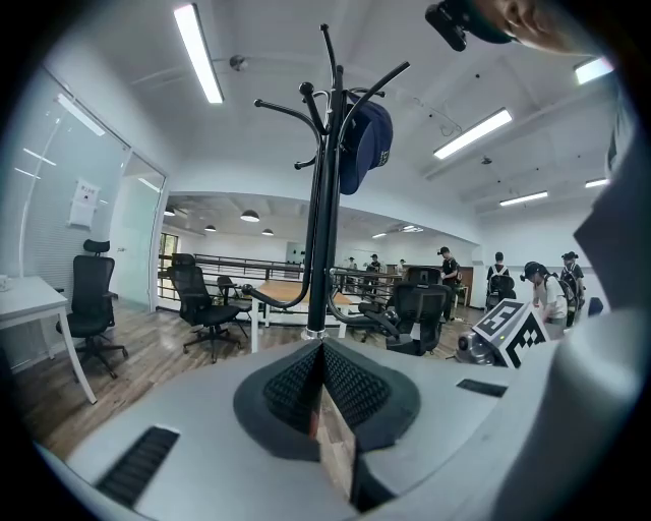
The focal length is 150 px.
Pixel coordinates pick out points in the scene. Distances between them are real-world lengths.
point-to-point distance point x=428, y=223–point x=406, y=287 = 2.74 meters
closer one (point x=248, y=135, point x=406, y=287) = Point x=406, y=287
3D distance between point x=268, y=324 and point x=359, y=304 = 1.52 meters
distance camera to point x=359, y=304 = 2.48 meters
